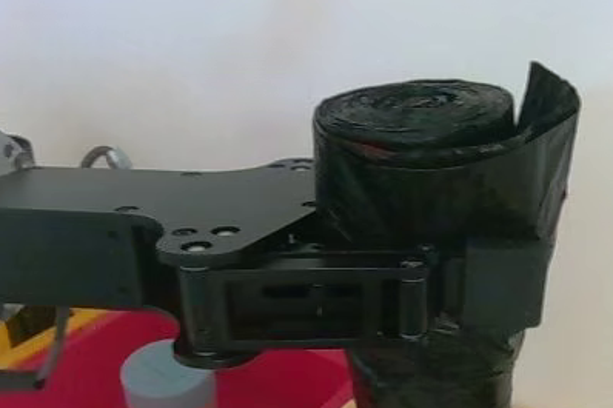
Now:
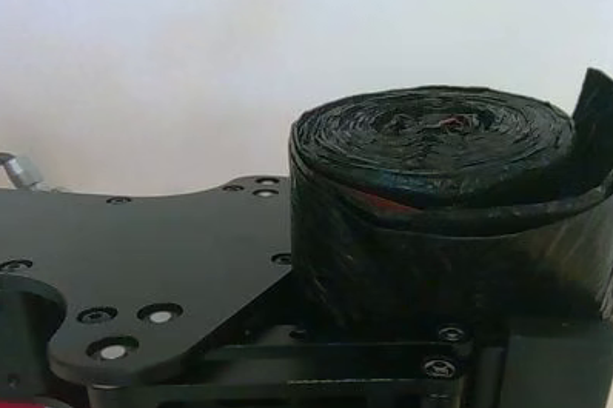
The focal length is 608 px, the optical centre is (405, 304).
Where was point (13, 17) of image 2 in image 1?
[102, 47]
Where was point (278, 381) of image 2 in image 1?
[307, 273]
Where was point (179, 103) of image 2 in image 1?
[239, 116]
